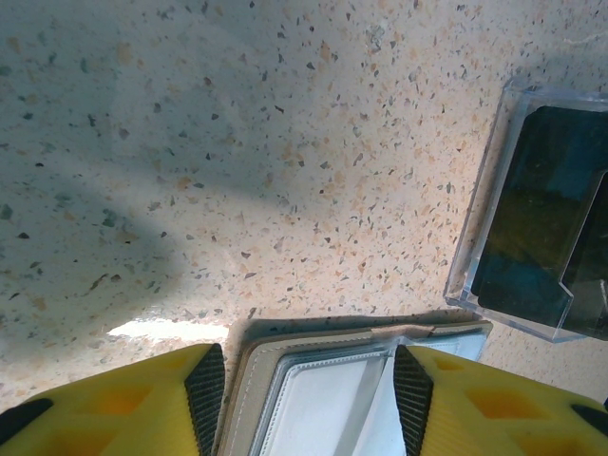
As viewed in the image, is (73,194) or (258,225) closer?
(73,194)

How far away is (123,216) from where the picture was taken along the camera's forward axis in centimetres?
9.1

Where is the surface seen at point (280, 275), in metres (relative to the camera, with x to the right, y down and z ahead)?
(-0.008, 0.016, 0.124)

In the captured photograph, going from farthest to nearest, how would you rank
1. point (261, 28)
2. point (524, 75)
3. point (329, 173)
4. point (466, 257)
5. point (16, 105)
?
point (466, 257) > point (524, 75) > point (329, 173) > point (261, 28) > point (16, 105)

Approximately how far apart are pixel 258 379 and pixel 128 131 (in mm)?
89

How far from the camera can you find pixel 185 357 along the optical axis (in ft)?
0.262

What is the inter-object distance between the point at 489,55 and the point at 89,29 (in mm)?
138

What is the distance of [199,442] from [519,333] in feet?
0.838

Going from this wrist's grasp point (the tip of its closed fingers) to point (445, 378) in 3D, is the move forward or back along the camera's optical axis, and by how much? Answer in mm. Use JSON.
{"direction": "back", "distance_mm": 23}

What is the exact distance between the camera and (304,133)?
110 mm

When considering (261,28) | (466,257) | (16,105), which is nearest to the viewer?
(16,105)

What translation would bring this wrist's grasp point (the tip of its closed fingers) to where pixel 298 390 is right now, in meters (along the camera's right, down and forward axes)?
(-0.003, 0.024, 0.039)

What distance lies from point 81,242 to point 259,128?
5.3cm

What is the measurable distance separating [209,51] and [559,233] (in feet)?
0.526

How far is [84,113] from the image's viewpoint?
0.079 metres

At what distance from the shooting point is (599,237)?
154mm

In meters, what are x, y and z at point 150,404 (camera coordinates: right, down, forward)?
(-0.026, 0.030, 0.062)

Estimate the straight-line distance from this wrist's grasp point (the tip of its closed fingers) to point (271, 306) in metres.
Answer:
0.036

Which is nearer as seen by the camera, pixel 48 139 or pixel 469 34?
pixel 48 139

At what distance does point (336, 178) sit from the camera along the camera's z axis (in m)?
0.123

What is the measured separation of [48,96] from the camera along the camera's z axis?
0.075 meters

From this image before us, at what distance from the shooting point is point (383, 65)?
11.7 centimetres

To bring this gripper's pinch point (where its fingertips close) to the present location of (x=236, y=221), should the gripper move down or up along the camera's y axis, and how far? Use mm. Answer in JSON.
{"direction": "up", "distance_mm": 36}

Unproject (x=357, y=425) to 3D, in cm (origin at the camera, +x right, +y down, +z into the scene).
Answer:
(2.3, 8.6, 16.0)

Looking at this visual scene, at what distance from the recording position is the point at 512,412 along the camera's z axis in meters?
0.066

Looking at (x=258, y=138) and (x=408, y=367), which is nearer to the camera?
(x=408, y=367)

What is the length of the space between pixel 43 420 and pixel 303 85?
0.308 ft
